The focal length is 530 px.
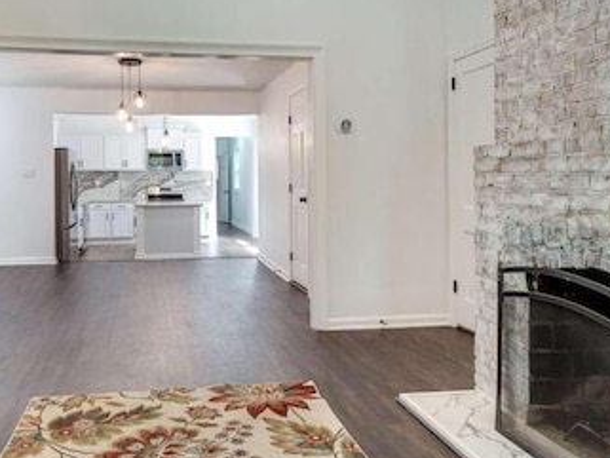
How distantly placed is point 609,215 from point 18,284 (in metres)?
5.28

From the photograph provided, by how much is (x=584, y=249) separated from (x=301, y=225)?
11.5 feet

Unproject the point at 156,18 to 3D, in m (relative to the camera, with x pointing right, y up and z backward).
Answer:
(-1.01, 1.44, -3.37)

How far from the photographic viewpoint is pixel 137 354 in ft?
10.7

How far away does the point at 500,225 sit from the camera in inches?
104

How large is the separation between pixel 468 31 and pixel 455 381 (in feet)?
7.42

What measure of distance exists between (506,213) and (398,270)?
1556 mm

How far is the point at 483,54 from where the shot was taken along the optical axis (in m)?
3.57

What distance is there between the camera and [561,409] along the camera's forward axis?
2263 mm

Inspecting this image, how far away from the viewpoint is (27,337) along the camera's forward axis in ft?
11.6

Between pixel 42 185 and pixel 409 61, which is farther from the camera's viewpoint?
pixel 42 185

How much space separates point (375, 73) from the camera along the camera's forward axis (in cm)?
388

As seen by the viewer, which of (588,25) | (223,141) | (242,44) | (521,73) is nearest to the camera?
(588,25)

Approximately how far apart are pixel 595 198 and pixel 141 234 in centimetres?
631

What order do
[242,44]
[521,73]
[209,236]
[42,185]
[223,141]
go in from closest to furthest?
[521,73]
[242,44]
[42,185]
[209,236]
[223,141]

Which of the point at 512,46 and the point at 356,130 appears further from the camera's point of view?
the point at 356,130

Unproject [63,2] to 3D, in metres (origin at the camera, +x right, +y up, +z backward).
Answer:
(-1.60, 1.50, -3.19)

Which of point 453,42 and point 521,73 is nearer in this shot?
point 521,73

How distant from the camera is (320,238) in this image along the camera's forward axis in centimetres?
388

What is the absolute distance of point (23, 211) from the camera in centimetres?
666

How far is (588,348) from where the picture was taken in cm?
211

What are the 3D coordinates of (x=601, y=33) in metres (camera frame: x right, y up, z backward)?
(1.07, 0.73, -2.09)

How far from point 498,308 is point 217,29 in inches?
95.8
